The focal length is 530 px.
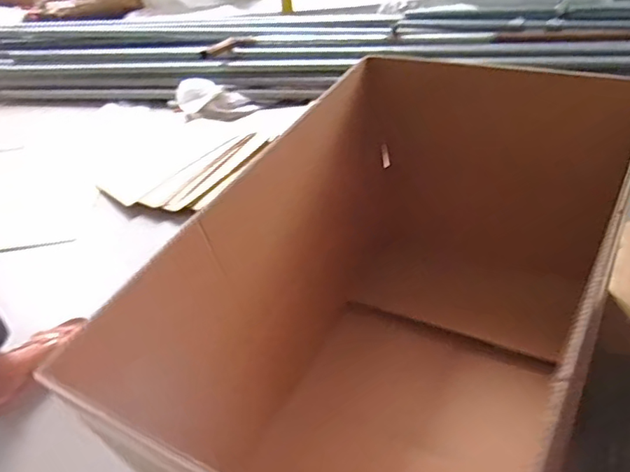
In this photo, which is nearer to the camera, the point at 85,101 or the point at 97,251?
the point at 97,251

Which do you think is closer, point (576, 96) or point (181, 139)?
point (576, 96)

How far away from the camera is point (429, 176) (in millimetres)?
1146

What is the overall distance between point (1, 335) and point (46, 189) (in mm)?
754

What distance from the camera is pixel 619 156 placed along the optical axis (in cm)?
83.7

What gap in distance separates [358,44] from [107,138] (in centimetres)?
91.0

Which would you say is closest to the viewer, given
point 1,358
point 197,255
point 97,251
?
point 197,255

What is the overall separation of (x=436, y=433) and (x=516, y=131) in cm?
57.1

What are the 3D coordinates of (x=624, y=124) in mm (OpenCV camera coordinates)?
(494, -180, 786)

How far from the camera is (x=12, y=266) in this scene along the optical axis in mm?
1507

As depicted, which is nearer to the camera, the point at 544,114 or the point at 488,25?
the point at 544,114

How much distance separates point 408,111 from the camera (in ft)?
3.520

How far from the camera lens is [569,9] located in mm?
1700

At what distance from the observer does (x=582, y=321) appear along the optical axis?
1.534ft

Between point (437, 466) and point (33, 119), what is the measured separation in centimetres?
189.3

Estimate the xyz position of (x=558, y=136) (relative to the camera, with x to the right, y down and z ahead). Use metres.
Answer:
(0.446, -0.183, 0.912)

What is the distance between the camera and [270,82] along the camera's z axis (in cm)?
196.6

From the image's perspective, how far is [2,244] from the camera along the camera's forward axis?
5.143 feet

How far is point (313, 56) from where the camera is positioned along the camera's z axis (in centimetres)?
199.0

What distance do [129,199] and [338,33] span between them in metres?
0.986

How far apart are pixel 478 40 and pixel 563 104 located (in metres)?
1.193

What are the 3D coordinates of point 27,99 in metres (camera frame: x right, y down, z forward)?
(-1.080, -0.523, 2.283)

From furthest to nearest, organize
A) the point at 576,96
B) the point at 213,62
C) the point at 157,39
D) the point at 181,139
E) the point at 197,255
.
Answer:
the point at 157,39
the point at 213,62
the point at 181,139
the point at 576,96
the point at 197,255
